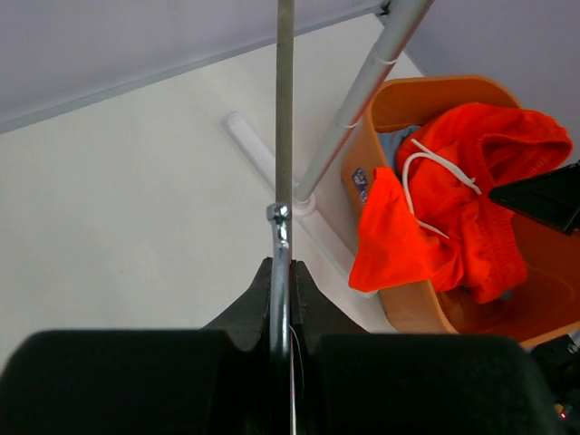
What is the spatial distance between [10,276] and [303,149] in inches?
18.59

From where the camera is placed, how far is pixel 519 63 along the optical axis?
0.674 metres

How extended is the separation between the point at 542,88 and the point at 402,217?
48.3cm

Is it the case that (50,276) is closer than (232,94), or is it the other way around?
(50,276)

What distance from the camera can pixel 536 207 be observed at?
0.357 m

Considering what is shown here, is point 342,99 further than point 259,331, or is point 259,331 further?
point 342,99

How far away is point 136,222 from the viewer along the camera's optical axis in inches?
20.58

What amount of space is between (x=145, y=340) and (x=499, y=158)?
2.051 ft

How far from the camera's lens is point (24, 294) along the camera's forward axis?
461mm

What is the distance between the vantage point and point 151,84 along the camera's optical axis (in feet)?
1.987

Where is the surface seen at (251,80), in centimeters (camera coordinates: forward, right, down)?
(65.3, -7.4, -26.1)

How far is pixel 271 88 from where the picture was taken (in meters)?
0.657

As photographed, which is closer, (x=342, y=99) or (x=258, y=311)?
(x=258, y=311)

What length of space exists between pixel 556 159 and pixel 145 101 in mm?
640

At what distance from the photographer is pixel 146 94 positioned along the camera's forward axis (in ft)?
1.956

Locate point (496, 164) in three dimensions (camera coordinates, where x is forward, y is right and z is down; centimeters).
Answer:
(55.4, 32.4, -8.9)

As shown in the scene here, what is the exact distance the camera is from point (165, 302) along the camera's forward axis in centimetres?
49.6

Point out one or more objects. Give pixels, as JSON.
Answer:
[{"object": "bare wire hanger", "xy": [285, 109]}]
